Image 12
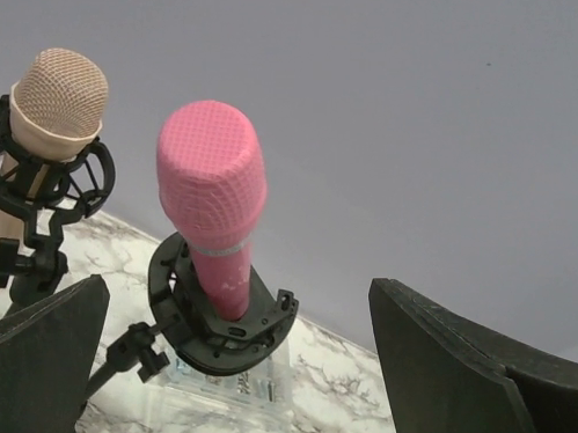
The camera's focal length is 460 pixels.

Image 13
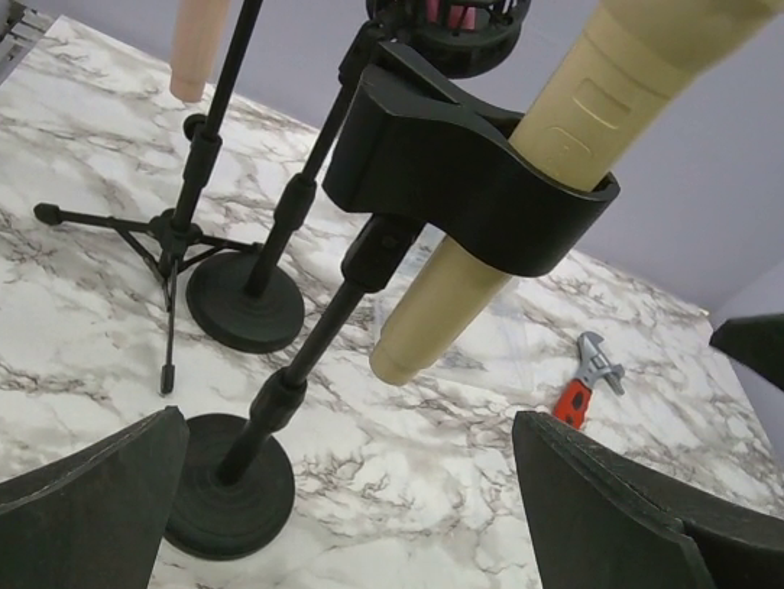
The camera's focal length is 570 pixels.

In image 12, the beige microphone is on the left.
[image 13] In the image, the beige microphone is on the left.
